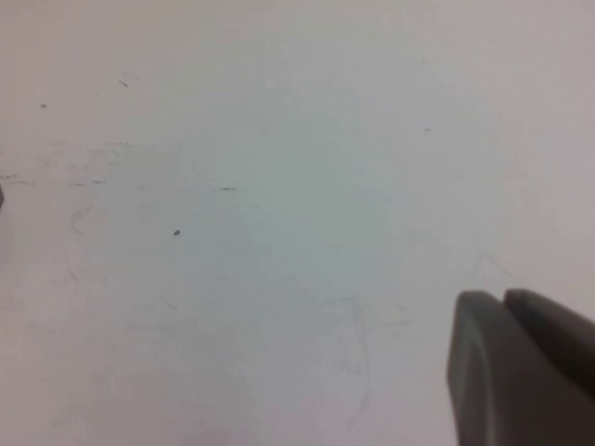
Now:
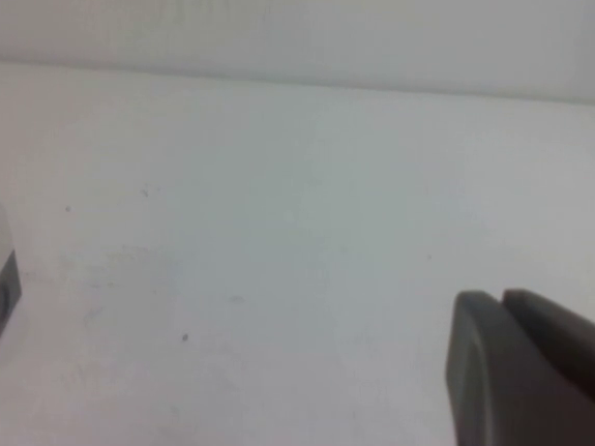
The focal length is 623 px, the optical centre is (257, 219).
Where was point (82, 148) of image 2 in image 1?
[52, 39]
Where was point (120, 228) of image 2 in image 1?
[101, 122]
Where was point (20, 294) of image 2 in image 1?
[2, 199]
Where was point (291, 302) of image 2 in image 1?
[288, 188]
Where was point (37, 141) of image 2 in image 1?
[3, 35]
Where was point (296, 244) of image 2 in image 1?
[290, 127]
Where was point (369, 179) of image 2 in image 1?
[365, 52]
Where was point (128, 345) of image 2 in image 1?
[122, 242]
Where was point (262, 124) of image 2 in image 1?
[245, 0]
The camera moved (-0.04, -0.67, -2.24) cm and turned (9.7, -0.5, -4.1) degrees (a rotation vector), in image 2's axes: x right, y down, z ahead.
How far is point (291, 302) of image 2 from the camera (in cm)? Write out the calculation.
Match in image 1: (288, 188)
Lens distortion: small
With the camera's turn undone = (288, 188) rotated by (-9.7, 0.5, 4.1) degrees = (292, 296)
Parallax in y = 296 - 302 = -6 px, too small to triangulate
Estimated depth ≈ 38.7 cm
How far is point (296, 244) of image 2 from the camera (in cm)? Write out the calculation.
Match in image 1: (290, 127)
Lens distortion: small
With the camera's turn undone = (290, 127) rotated by (-9.7, 0.5, 4.1) degrees = (298, 236)
Parallax in y = 236 - 244 = -8 px, too small to triangulate
Estimated depth ≈ 44.5 cm
